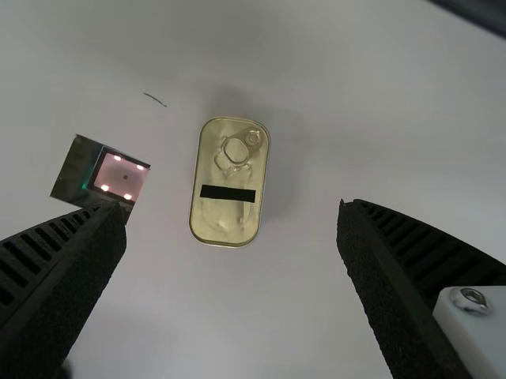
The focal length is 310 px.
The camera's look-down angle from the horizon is 83 degrees.
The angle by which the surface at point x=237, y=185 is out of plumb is 86 degrees.
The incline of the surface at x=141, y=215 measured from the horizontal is 0 degrees.
